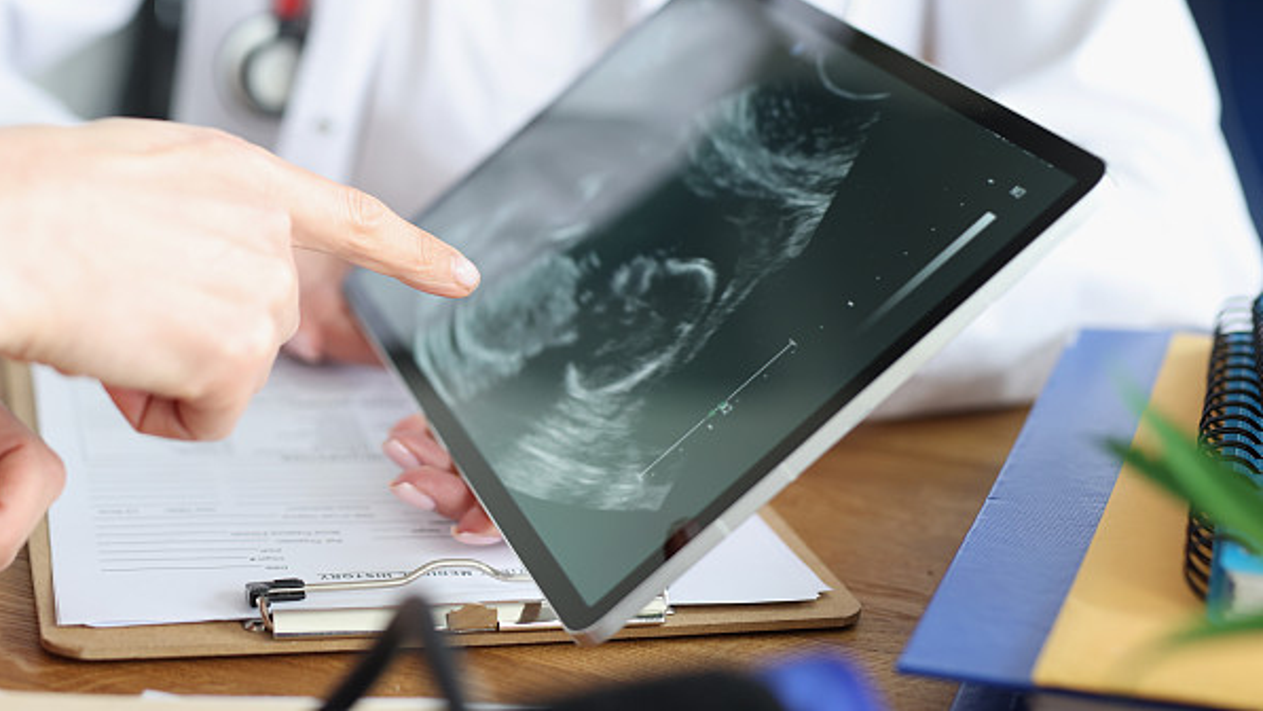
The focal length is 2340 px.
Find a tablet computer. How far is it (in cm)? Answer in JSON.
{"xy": [709, 280], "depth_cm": 65.4}
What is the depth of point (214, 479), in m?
0.697
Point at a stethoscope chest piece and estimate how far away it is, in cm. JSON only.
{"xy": [261, 62], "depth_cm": 104.2}
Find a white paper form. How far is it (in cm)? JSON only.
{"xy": [286, 513], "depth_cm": 67.7}
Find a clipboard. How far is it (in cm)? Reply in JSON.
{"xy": [453, 616], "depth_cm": 61.8}
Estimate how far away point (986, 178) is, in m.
0.598
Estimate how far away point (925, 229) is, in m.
0.600
